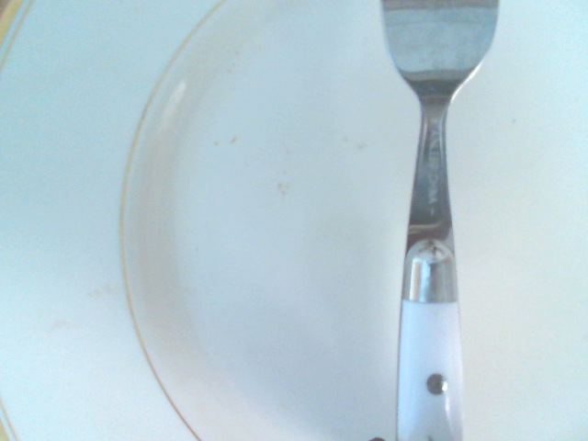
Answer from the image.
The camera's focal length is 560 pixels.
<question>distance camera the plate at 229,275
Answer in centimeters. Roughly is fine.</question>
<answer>About 16 cm</answer>
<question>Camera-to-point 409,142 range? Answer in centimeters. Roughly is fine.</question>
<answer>About 16 cm</answer>
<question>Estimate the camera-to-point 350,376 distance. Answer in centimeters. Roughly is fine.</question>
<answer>About 16 cm</answer>
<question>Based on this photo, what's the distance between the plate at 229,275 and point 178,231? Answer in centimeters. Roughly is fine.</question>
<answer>About 2 cm</answer>
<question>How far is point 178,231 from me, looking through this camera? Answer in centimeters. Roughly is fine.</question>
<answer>About 16 cm</answer>
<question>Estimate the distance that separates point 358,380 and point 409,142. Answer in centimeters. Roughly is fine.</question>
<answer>About 7 cm</answer>
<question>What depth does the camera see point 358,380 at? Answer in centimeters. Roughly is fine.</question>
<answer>About 16 cm</answer>
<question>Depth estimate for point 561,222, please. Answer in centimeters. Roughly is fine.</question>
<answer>About 16 cm</answer>
